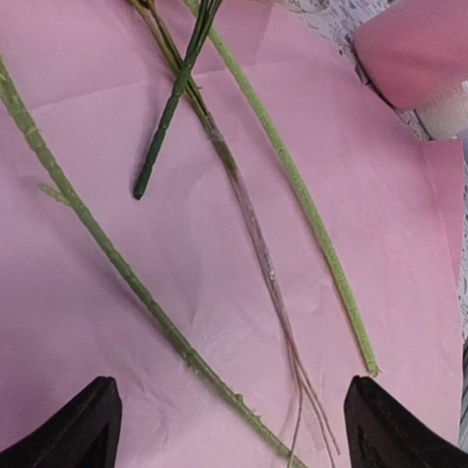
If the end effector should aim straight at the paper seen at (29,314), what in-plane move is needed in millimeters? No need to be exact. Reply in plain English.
The horizontal and vertical correction to target the paper seen at (29,314) is 75 mm left and 12 mm up.

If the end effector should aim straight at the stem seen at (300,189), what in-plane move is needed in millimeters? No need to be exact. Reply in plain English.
The horizontal and vertical correction to target the stem seen at (300,189) is 40 mm right and 22 mm up.

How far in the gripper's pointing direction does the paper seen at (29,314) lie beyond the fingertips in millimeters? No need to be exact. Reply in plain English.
The approach-axis offset between the TCP and the paper seen at (29,314) is 19 mm.

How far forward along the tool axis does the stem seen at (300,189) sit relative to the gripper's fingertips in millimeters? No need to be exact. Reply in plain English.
In the pointing direction, the distance still to close between the jaws and the stem seen at (300,189) is 127 mm.

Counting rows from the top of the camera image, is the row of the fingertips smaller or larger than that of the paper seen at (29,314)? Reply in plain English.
The row number is larger for the fingertips.

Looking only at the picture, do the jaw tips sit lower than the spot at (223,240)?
Yes.

